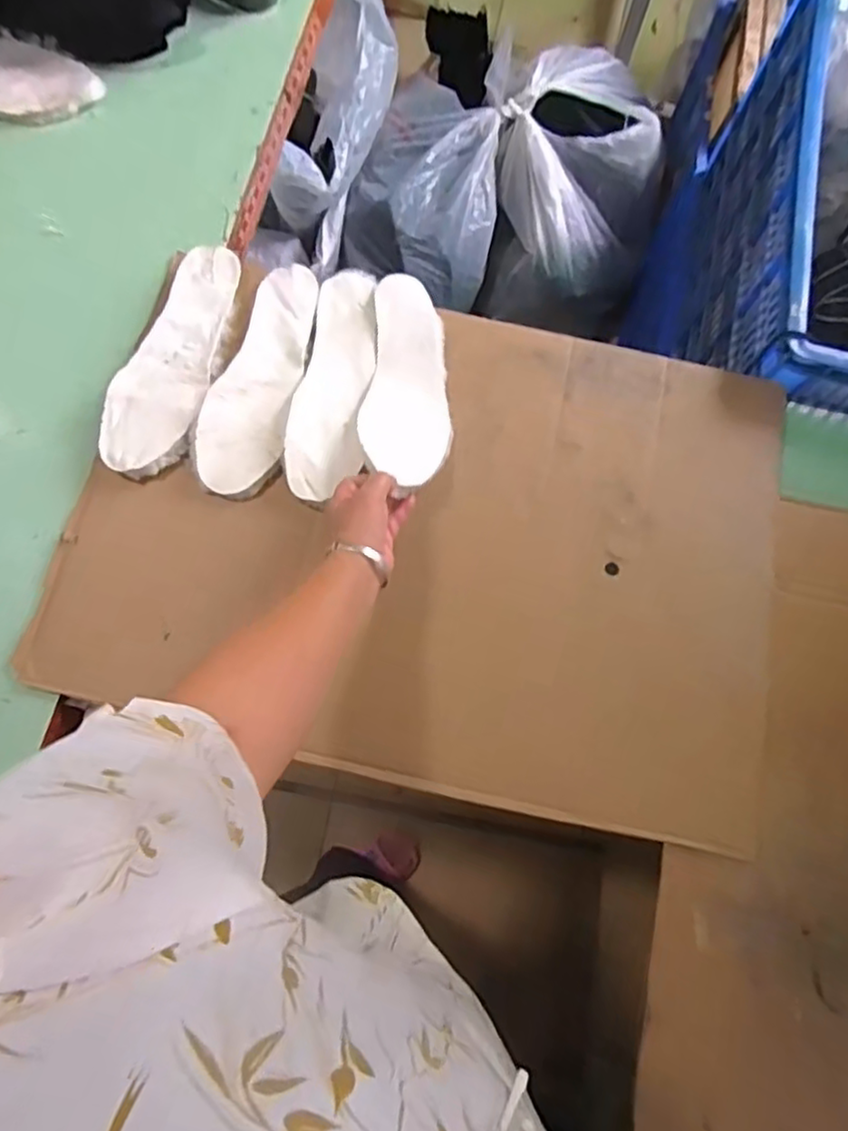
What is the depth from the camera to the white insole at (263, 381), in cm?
68.6
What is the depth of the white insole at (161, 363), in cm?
68.8
